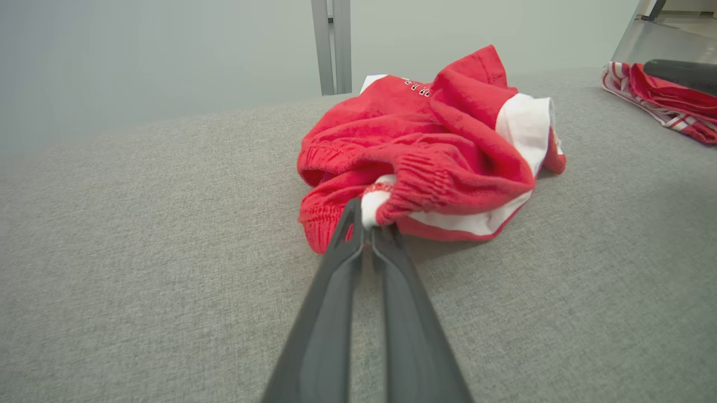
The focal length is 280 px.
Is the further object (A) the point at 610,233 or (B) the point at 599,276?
(A) the point at 610,233

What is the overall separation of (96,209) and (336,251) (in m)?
0.239

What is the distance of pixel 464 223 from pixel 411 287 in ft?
0.293

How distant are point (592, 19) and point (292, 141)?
0.996m

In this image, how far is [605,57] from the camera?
857 mm

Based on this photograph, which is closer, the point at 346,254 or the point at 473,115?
the point at 346,254

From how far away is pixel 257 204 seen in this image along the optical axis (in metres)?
0.207

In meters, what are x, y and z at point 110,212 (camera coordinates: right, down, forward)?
(-0.193, 0.016, 0.204)

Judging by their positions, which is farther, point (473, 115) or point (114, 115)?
point (114, 115)

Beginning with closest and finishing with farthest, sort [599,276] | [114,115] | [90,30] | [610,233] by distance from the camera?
1. [599,276]
2. [610,233]
3. [90,30]
4. [114,115]

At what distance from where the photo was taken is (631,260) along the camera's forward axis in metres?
0.172

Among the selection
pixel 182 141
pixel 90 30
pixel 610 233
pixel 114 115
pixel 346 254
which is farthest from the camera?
pixel 114 115

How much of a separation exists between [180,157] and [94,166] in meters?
0.088

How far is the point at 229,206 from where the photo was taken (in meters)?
0.206

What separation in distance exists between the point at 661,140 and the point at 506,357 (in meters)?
0.323

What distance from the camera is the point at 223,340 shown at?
140mm

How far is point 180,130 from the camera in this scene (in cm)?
30.6

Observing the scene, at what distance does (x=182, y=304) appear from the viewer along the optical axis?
0.498 ft

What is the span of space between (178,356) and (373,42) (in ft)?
2.206

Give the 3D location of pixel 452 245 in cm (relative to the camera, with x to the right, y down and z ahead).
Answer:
(6.2, 3.5, 17.9)

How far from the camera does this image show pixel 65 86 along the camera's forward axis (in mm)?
506

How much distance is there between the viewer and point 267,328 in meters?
0.144

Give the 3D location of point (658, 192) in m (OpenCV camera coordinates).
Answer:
(0.252, 0.000, 0.217)
